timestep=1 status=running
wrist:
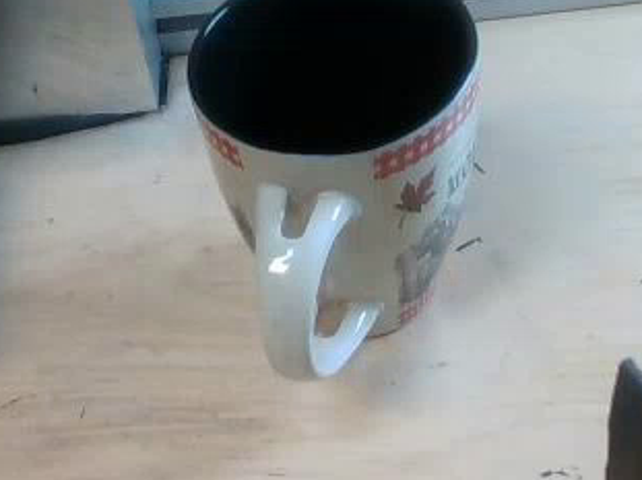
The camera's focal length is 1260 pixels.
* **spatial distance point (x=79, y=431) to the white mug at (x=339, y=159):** 13.6 cm.
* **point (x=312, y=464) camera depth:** 38.5 cm.
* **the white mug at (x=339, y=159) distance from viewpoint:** 33.4 cm.
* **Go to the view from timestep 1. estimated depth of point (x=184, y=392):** 40.9 cm.
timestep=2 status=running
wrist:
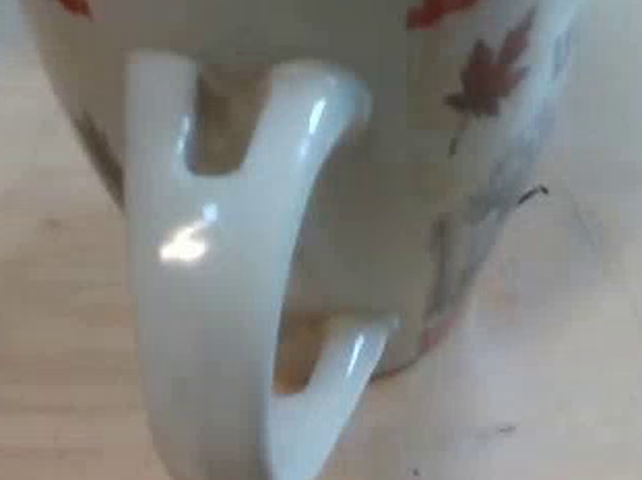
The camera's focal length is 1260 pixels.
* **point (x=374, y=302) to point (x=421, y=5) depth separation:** 4.4 cm.
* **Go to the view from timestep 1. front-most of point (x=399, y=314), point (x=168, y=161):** Point (x=399, y=314).
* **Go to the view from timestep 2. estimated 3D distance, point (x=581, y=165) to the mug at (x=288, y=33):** 12.1 cm.
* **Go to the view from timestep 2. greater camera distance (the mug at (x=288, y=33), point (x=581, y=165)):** Point (x=581, y=165).
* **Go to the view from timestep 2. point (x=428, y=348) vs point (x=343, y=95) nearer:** Point (x=343, y=95).
